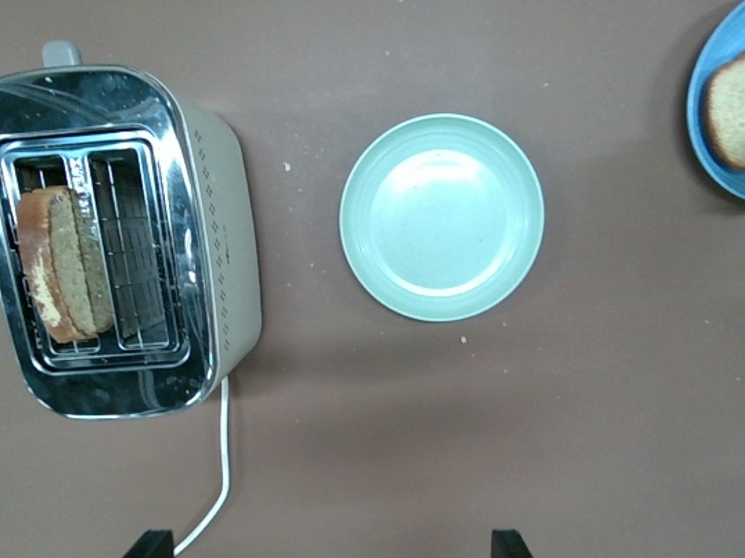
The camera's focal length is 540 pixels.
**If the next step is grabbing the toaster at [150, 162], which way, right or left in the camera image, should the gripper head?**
Left

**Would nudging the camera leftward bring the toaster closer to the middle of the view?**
Yes

